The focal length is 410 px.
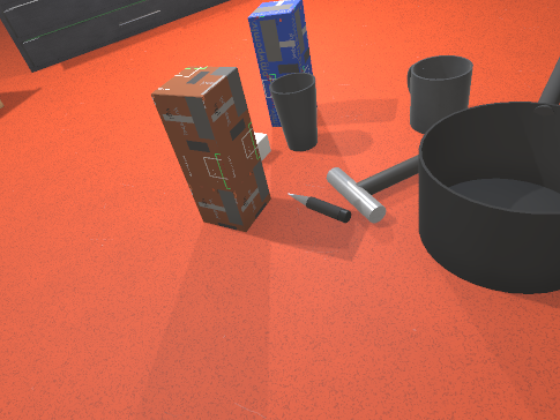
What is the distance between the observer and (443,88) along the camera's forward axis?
623mm

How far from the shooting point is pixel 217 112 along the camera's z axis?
48.1cm

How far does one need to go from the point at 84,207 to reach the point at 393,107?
579mm

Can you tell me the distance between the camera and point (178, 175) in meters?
0.73

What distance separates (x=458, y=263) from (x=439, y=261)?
1.20 inches

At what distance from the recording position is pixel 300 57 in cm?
70.6

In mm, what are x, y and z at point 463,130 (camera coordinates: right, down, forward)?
(229, -99, 525)

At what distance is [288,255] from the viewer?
538 mm

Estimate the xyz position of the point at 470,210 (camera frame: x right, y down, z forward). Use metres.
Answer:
(0.180, 0.001, 0.397)

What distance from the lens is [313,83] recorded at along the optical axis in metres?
0.65

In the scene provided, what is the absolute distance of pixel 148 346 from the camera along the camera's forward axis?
1.545ft

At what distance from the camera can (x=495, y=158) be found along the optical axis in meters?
0.55

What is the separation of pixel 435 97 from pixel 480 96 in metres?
0.16

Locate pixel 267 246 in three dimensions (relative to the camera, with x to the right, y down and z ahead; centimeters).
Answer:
(-1.8, 4.9, 55.8)

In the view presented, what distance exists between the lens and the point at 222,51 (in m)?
1.18
